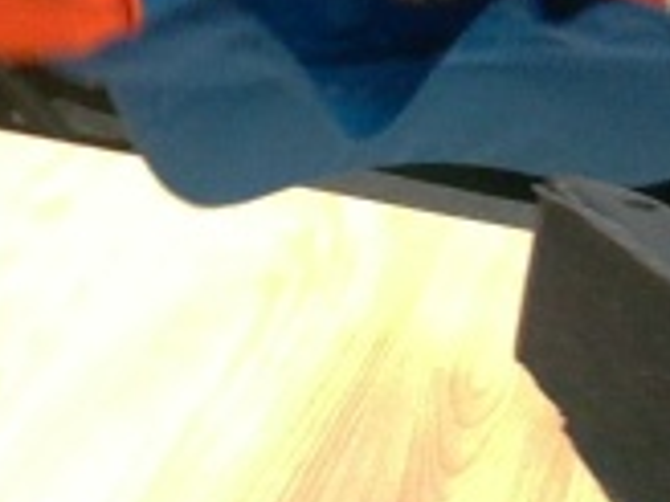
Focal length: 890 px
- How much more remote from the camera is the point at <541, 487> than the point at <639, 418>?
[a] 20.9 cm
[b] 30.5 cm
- b
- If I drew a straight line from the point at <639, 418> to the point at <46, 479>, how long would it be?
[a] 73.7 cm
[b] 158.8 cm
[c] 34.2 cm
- c
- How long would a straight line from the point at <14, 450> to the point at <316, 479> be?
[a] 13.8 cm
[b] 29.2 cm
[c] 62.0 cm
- a
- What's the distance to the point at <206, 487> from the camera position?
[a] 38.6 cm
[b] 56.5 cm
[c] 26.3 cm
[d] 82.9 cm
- a
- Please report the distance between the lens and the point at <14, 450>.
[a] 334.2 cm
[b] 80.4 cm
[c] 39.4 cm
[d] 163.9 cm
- c
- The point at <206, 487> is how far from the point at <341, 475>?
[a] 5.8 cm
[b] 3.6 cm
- a
